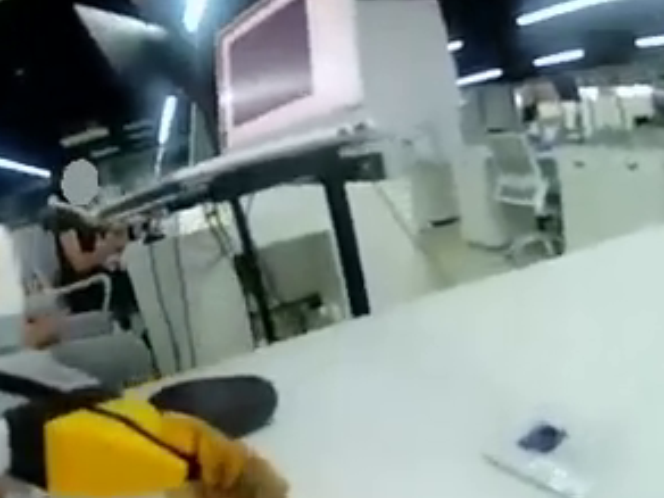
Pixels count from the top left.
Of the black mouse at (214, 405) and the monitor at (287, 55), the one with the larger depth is the monitor.
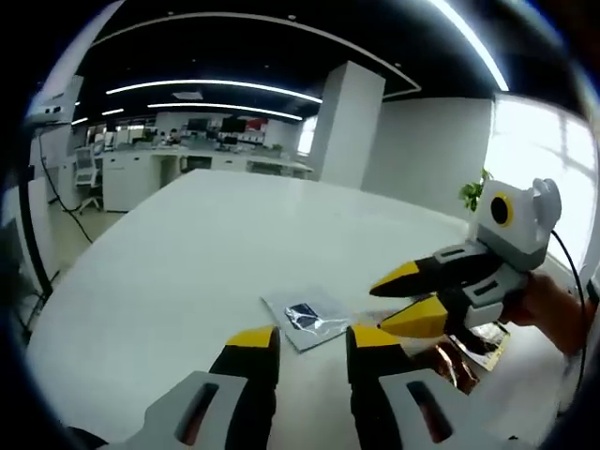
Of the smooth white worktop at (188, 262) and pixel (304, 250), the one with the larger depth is pixel (304, 250).
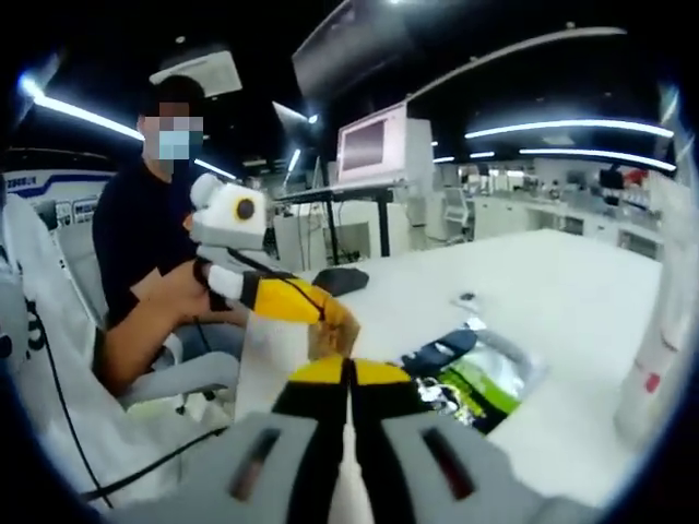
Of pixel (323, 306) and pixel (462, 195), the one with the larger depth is pixel (462, 195).
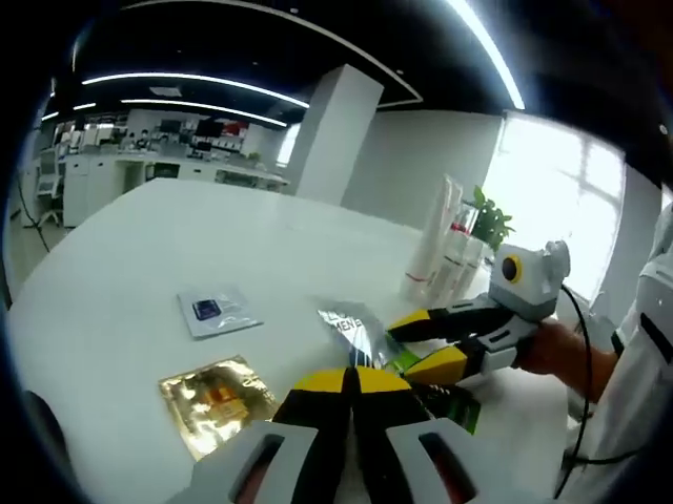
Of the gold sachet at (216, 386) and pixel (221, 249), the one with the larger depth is pixel (221, 249).
